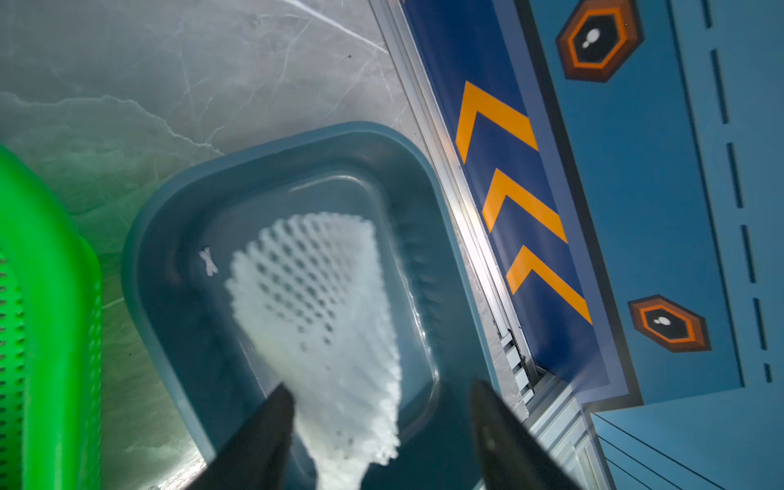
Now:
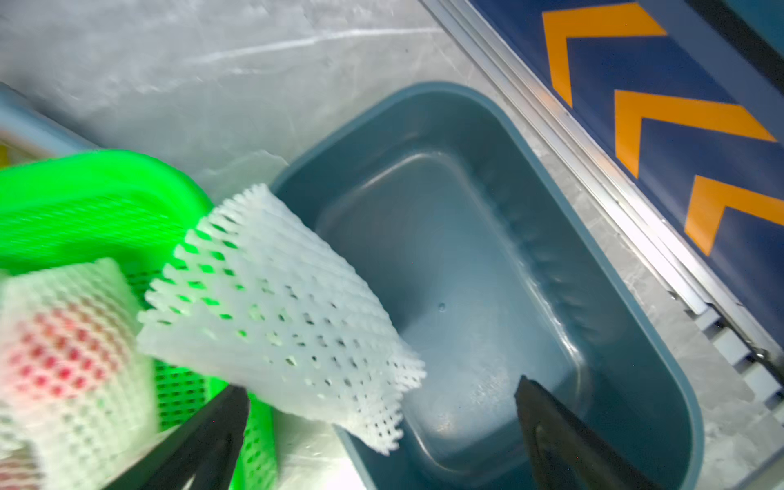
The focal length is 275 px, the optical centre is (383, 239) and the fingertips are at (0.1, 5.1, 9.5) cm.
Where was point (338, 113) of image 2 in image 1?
[257, 92]
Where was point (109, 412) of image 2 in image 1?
out of view
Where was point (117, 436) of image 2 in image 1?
out of view
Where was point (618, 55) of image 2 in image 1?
[506, 146]
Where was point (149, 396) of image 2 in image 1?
out of view
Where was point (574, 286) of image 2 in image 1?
[442, 304]
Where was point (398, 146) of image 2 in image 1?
[328, 163]
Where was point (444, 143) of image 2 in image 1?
[372, 173]
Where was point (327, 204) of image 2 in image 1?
[241, 197]
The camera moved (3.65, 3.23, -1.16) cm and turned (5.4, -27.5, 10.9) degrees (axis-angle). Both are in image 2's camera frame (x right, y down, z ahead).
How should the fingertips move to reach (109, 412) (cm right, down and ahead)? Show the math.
Same point in image 1: out of view, so can't triangulate
Depth ≈ 17.8 cm
Right of the camera ≈ -17.8 cm
Down from the camera ≈ 10.5 cm
From the fingertips = (right, down, depth) − fingertips = (-17.8, 10.5, 17.8) − (0.1, 5.1, 9.5) = (-17.9, 5.4, 8.3) cm
If I closed now, would that point be between the fingertips? no
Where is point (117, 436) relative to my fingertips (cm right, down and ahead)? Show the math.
Same point in image 1: out of view, so can't triangulate
Depth ≈ 18.1 cm
Right of the camera ≈ -17.5 cm
Down from the camera ≈ 12.1 cm
From the fingertips = (right, down, depth) − fingertips = (-17.5, 12.1, 18.1) − (0.1, 5.1, 9.5) = (-17.6, 7.0, 8.6) cm
If I closed now, would that point be between the fingertips? no
